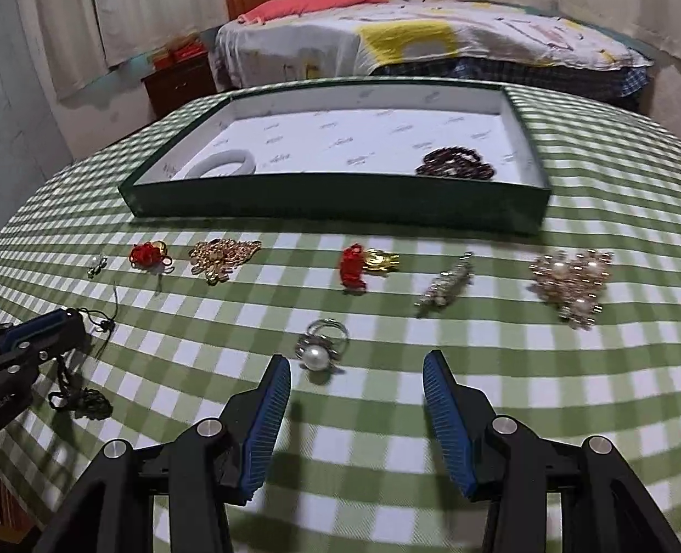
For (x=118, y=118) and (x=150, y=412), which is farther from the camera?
(x=118, y=118)

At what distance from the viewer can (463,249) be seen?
181mm

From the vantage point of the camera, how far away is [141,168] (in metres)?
0.266

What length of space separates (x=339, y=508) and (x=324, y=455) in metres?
0.023

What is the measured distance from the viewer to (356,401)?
0.132 m

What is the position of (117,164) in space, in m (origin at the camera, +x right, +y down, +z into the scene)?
(-0.329, -0.164, 0.396)

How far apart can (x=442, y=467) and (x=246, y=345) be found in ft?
0.344

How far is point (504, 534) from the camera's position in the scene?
0.138ft

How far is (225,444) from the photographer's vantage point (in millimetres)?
72

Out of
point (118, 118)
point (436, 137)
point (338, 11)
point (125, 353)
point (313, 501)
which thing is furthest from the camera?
point (118, 118)

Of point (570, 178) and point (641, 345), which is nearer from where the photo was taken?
point (641, 345)

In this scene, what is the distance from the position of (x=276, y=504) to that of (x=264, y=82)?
4.397ft

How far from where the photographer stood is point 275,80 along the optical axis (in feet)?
3.241

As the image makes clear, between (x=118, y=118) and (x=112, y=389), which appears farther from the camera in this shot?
(x=118, y=118)

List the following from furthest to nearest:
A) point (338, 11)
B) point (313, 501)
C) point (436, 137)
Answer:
point (338, 11) → point (436, 137) → point (313, 501)

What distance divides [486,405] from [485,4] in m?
2.121

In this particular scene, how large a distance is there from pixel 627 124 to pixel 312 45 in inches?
26.08

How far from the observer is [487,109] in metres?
0.301

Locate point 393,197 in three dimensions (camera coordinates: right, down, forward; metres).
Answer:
(0.029, -0.044, 0.185)

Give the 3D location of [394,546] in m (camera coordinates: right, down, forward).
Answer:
(0.017, 0.095, 0.089)

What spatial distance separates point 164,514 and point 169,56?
246.0 centimetres

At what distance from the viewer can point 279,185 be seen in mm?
199

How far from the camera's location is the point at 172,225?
245 mm
